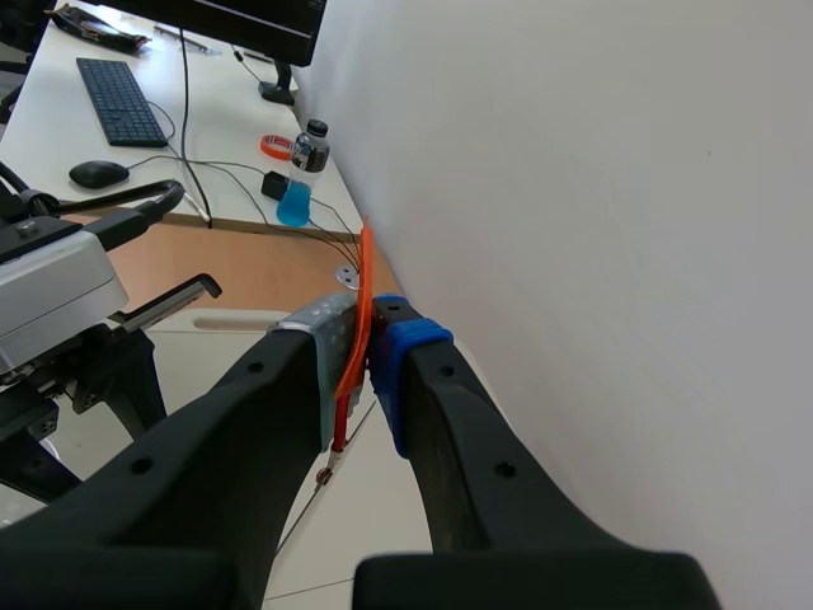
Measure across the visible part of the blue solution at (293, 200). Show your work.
True span ≈ 8.8 cm
Edge pixels: (292, 225), (295, 182)
Span in the image = √((295 - 292)² + (225 - 182)²) = 43 px
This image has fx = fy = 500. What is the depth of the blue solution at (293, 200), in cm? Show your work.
Depth = focal length · true span / span in the image = 500 · 8.8 / 43 = 102.3 cm
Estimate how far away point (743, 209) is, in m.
0.495
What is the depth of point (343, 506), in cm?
41.3
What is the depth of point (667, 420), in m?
0.553
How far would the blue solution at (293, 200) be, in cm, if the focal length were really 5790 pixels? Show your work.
Depth = focal length · true span / span in the image = 5790 · 8.8 / 43 = 1184.9 cm
